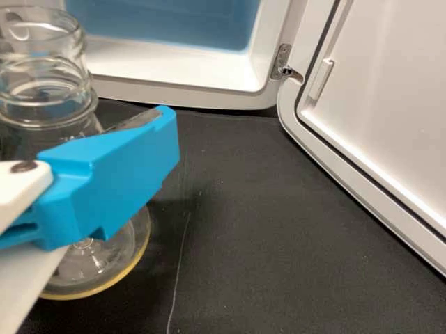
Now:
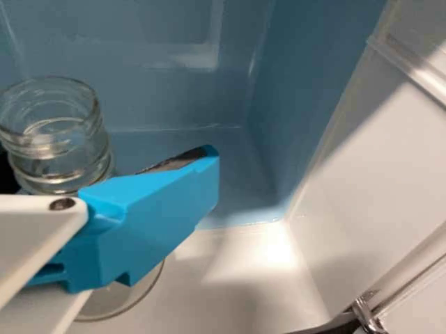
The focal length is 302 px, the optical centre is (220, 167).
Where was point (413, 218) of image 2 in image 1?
out of view
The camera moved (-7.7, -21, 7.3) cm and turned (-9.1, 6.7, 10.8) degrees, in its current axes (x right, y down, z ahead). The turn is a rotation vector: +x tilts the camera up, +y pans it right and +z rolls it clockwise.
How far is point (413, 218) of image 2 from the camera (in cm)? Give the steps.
Same point in image 1: out of view, so can't triangulate
Depth ≈ 15.0 cm
